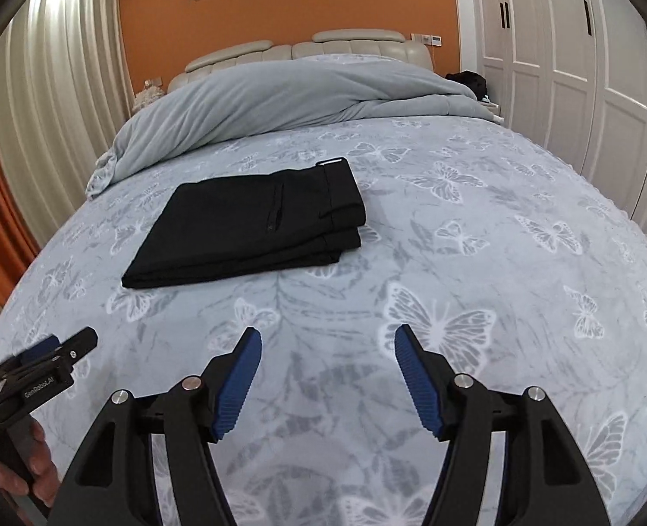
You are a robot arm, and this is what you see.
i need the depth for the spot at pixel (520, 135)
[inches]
The depth is 27.3 inches.
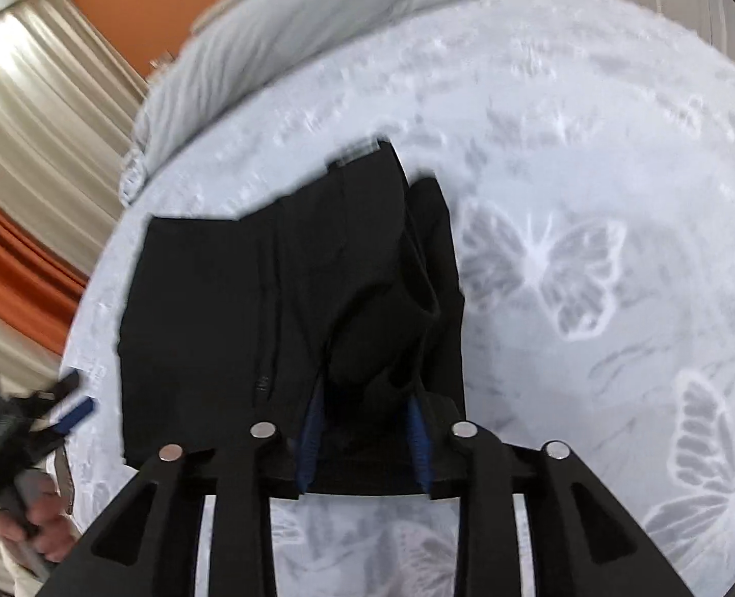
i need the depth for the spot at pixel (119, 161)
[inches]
The depth is 53.2 inches.
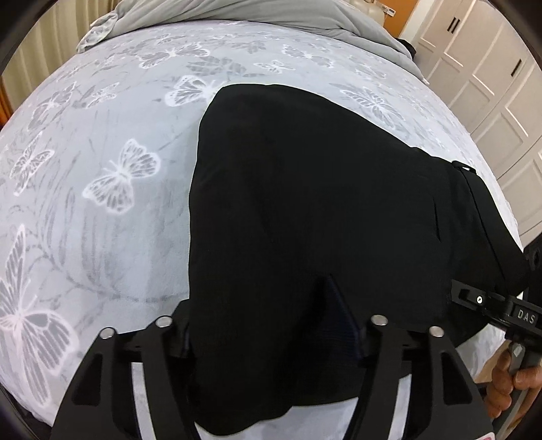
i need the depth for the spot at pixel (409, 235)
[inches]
The depth is 6.4 inches.
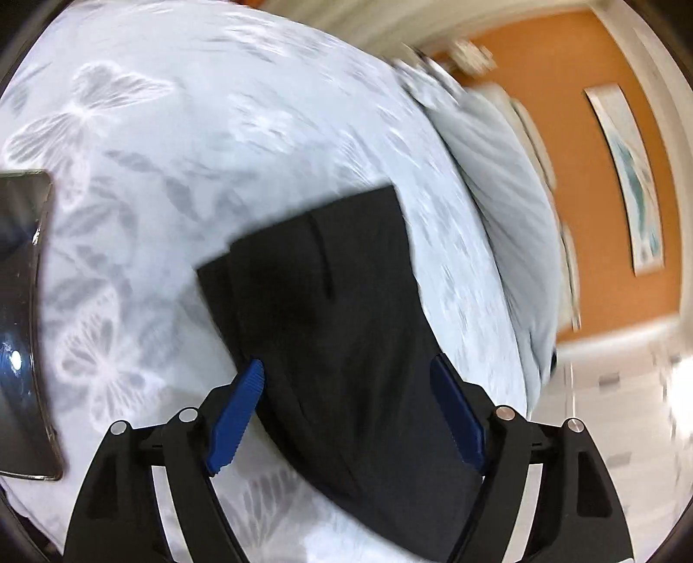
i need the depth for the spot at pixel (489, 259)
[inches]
The depth is 31.9 inches.
